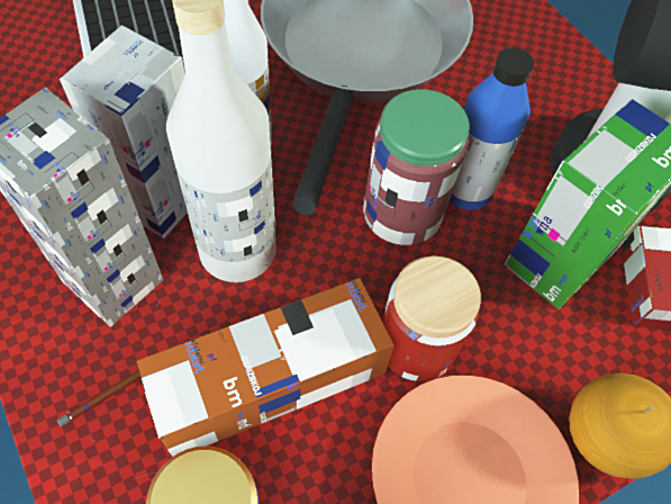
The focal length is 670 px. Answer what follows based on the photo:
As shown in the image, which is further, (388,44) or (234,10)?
(388,44)

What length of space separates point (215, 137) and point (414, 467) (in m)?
0.312

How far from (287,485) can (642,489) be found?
3.643 feet

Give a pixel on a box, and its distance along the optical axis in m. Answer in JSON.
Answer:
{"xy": [134, 118], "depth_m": 0.516}

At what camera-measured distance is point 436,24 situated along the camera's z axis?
817 millimetres

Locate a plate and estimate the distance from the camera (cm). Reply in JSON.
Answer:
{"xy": [475, 482], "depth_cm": 55.6}

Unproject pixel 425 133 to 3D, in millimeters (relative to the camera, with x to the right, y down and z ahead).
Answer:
(73, -97, 556)

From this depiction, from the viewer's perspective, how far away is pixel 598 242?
545mm

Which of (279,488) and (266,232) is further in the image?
(266,232)

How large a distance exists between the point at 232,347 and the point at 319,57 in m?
0.396

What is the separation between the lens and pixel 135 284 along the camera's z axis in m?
0.598

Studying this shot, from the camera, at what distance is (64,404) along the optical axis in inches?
22.56

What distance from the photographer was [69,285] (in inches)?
24.03

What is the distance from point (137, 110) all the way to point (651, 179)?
0.392 metres

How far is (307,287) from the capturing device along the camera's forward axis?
640mm

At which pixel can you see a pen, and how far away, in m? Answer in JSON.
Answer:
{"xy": [99, 398], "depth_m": 0.570}

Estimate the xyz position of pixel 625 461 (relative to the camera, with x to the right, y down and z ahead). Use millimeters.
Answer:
(219, 159, 518)

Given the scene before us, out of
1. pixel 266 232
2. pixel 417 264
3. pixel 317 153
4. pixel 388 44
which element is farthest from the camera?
pixel 388 44

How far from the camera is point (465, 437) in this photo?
0.574m

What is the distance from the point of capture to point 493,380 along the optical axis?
581 mm
